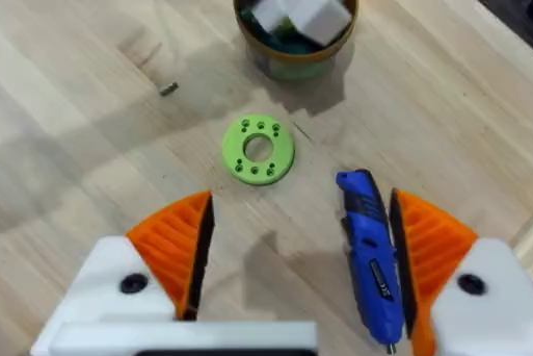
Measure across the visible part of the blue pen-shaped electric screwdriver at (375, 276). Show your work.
Physical span ≈ 21.7 cm
Edges: (357, 170), (389, 353)
Span in the image = √((389 − 357)² + (353 − 170)²) = 186 px
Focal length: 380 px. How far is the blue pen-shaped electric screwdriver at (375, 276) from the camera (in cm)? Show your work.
Distance from the camera = focal length × physical span / span in the image = 380 × 21.7 / 186 = 44.3 cm
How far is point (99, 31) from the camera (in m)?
0.502
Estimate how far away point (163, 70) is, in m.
0.499
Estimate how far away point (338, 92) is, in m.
0.506
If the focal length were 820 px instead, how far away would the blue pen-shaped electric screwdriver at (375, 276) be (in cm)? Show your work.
Distance from the camera = focal length × physical span / span in the image = 820 × 21.7 / 186 = 95.7 cm
